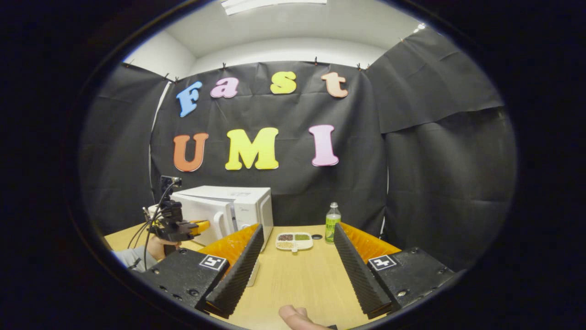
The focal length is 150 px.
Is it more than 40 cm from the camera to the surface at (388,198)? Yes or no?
yes
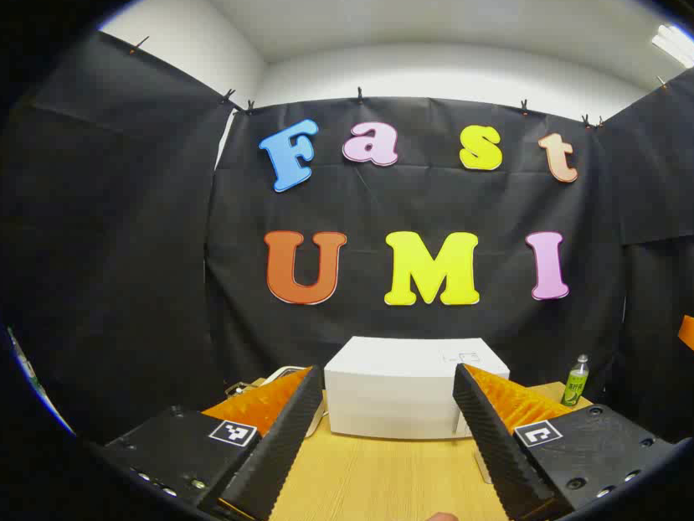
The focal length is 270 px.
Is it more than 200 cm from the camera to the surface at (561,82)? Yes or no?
no
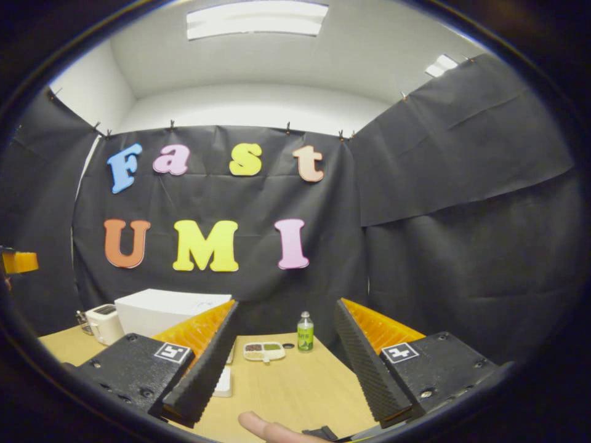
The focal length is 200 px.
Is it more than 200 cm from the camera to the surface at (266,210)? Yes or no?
no
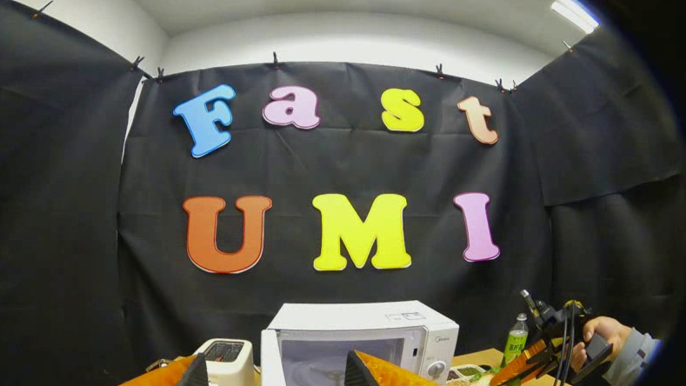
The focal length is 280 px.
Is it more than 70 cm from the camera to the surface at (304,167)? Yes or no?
yes
